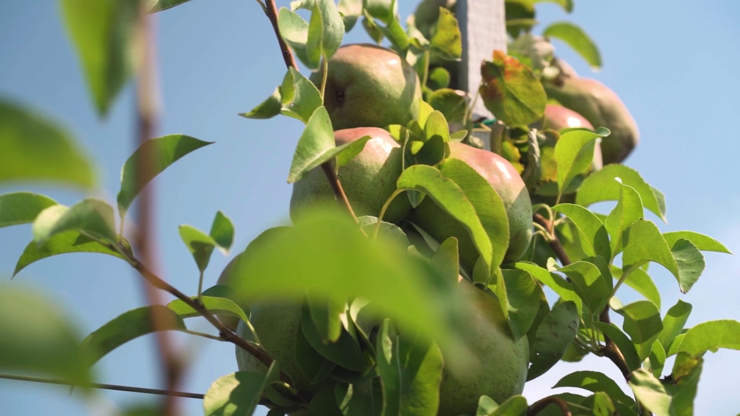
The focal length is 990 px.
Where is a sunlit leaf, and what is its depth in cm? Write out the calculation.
Position in the image: (61, 247)
Endpoints: (21, 255), (126, 242)
Apparent span = sqrt((126 - 21)^2 + (255 - 242)^2) = 106 px
Real span ≈ 6.5 cm
Distance = focal length * real span / apparent span = 990 * 6.5 / 106 = 60.7 cm
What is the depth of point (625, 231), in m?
0.73
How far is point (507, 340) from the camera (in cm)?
66.8
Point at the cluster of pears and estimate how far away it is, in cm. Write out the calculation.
Position in the image: (367, 189)
Endpoints: (346, 47), (465, 411)
Apparent span = sqrt((465 - 346)^2 + (411 - 47)^2) = 383 px
Real span ≈ 28.0 cm
Distance = focal length * real span / apparent span = 990 * 28.0 / 383 = 72.4 cm
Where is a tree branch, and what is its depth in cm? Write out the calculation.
Position in the image: (213, 320)
Endpoints: (131, 258), (307, 397)
Apparent span = sqrt((307 - 131)^2 + (397 - 258)^2) = 224 px
Real span ≈ 13.2 cm
Distance = focal length * real span / apparent span = 990 * 13.2 / 224 = 58.3 cm
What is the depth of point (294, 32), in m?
0.67
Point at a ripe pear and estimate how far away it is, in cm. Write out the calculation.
Position in the image: (504, 190)
Endpoints: (437, 239), (520, 178)
Apparent span = sqrt((520 - 437)^2 + (239 - 178)^2) = 103 px
Real span ≈ 7.6 cm
Distance = focal length * real span / apparent span = 990 * 7.6 / 103 = 73.0 cm
